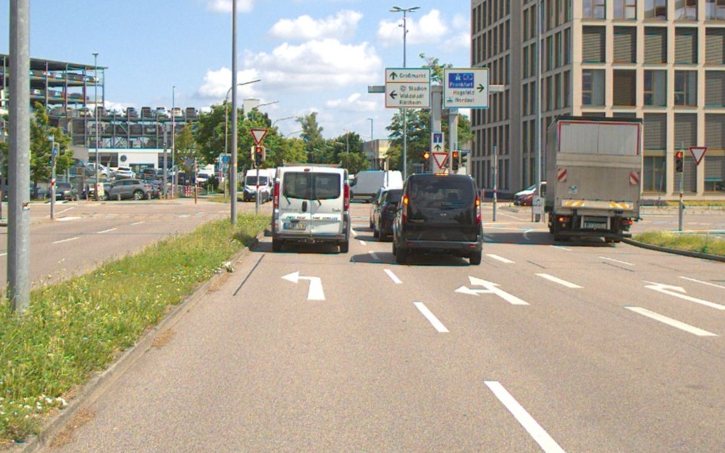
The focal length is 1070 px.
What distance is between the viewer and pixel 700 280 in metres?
20.1

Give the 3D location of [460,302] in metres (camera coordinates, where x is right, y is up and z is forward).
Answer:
(1.36, -1.01, 14.96)

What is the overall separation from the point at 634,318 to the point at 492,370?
4962 millimetres

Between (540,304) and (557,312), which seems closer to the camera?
(557,312)

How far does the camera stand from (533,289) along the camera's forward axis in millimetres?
17138

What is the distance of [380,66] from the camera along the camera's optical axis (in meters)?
48.4

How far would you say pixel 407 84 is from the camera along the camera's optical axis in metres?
48.6

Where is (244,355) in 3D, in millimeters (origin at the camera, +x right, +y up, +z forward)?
(-1080, -1118, 9747)

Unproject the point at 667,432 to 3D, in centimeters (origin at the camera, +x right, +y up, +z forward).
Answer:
(194, -125, 693)

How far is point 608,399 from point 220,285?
30.3ft

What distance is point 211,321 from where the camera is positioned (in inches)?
475

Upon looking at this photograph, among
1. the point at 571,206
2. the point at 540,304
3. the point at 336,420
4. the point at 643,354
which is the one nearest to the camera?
the point at 336,420

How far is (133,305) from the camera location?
10.6 metres

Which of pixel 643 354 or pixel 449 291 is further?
pixel 449 291

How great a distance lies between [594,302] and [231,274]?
6396 mm

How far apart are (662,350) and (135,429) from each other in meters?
5.86

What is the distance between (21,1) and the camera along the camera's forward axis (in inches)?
351

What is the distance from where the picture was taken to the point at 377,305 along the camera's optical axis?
14138mm

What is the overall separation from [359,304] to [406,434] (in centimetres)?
761

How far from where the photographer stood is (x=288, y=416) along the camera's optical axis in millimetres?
7007

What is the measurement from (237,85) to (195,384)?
2538 cm

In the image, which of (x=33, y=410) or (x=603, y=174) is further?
(x=603, y=174)

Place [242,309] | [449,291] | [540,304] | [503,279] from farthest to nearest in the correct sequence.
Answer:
[503,279], [449,291], [540,304], [242,309]
